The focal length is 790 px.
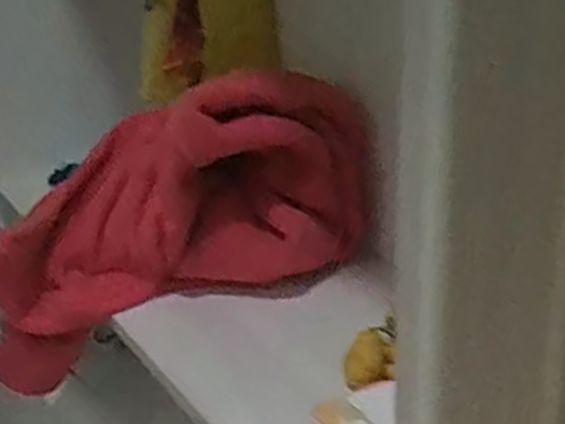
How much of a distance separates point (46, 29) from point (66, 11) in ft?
0.14

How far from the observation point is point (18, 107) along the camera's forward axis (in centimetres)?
124.9

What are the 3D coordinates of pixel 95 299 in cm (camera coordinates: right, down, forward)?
(-18.8, 8.8, 78.7)

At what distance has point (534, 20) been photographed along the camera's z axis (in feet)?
0.91

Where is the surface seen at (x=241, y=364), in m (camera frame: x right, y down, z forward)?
(-0.041, 0.153, 0.791)

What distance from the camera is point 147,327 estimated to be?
766 millimetres

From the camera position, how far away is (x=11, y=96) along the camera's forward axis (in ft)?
4.01

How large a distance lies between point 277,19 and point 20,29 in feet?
1.47

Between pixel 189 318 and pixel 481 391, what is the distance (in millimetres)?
482

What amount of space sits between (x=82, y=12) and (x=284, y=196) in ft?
2.05

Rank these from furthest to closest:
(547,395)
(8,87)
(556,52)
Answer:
(8,87), (547,395), (556,52)

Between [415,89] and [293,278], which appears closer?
[415,89]

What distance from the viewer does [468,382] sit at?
34.6 cm

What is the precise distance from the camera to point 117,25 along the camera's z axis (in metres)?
1.28

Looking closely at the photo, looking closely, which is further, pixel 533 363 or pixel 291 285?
pixel 291 285

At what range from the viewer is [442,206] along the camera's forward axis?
12.99 inches

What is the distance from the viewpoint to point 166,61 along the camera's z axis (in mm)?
913

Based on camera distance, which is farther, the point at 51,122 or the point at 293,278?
the point at 51,122

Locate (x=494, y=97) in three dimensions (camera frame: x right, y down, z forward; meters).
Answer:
(0.080, -0.043, 0.298)

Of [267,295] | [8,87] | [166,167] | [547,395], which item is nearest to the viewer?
[547,395]

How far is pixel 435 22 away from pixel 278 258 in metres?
0.51

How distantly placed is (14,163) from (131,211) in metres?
0.58

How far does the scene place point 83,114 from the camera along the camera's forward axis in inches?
53.01
